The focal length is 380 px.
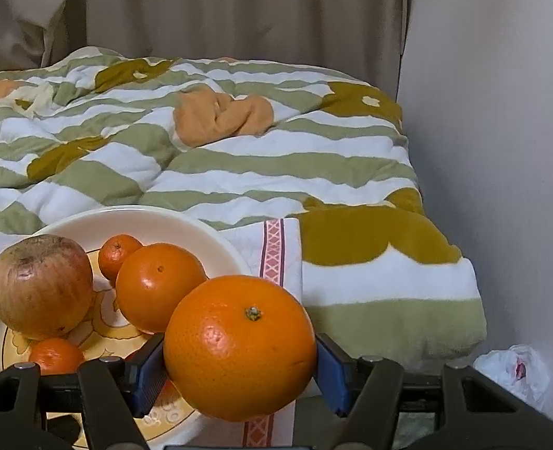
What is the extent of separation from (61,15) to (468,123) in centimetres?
125.2

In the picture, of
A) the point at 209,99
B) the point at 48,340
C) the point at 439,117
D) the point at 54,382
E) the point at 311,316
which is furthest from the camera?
the point at 439,117

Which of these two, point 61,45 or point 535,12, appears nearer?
point 535,12

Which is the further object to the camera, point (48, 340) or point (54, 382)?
point (48, 340)

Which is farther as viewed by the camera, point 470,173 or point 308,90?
point 308,90

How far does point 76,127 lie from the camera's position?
0.80 meters

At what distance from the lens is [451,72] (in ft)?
2.69

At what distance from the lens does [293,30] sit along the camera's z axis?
1212 mm

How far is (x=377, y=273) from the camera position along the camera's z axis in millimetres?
414

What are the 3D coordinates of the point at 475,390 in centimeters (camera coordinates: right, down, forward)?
(4.8, 3.8, 7.9)

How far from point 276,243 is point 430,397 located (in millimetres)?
244

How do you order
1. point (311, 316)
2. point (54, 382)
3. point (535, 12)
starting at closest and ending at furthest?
point (54, 382) < point (311, 316) < point (535, 12)

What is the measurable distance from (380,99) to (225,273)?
856 mm

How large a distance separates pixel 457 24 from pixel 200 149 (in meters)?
0.66

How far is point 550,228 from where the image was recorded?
0.51 meters

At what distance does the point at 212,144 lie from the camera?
0.77m

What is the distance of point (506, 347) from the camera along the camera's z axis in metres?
0.59

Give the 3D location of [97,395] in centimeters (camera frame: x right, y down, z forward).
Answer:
(-3.9, 3.7, 7.3)

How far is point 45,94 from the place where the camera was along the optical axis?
90.8cm

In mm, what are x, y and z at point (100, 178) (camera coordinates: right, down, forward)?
(-291, -81, 603)

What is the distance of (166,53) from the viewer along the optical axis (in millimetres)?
1264

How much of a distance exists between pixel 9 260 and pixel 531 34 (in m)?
0.76

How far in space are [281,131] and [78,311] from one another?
25.44 inches
